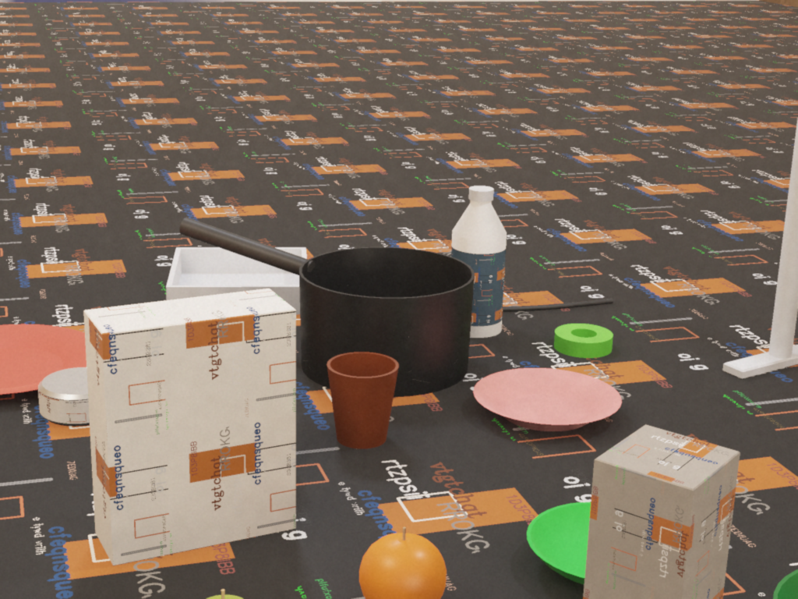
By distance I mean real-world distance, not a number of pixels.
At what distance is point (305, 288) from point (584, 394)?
32.9 cm

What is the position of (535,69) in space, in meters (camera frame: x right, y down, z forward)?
(0.410, -0.691, 3.872)

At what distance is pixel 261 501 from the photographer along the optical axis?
110.2cm

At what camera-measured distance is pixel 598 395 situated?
139.9 cm

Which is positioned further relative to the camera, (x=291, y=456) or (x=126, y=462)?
(x=291, y=456)

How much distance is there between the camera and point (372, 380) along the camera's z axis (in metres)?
1.253

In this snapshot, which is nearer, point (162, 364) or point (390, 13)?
point (162, 364)

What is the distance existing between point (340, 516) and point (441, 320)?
32.3cm

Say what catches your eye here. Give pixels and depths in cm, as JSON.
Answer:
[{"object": "pot", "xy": [371, 321], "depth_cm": 138.6}, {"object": "cup", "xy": [361, 397], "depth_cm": 126.0}]

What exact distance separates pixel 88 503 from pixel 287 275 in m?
0.704

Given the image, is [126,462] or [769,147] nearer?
[126,462]

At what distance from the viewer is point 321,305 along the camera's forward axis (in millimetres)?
1410

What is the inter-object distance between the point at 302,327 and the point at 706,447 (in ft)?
2.270

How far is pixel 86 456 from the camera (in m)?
1.253

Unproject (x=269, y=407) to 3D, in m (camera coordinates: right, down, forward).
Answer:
(-0.108, 0.090, 1.078)

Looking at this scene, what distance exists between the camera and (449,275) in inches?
60.47

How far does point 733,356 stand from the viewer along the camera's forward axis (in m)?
1.564

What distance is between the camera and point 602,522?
831mm
